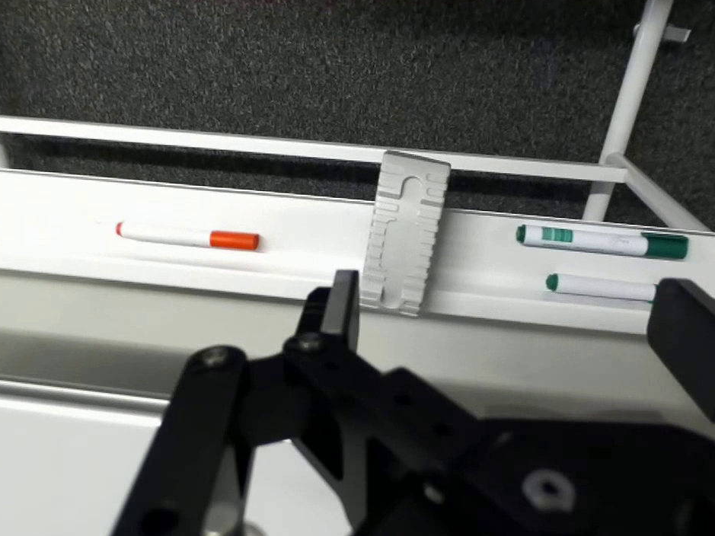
the point at column 301, row 103 or the point at column 40, row 435 in front: the point at column 40, row 435
camera-to-point at column 534, row 35 distance: 985 millimeters
the point at column 135, row 513 vs the point at column 402, row 278 nearer: the point at column 135, row 513
the point at column 589, row 98 distance to camera: 1022 millimeters
the point at column 448, row 92 depth from viewpoint: 1052 millimeters
the point at column 448, row 92 distance from the point at column 402, row 278: 727 millimeters
true distance the point at column 135, row 513 to the point at column 534, row 35: 1091 millimeters
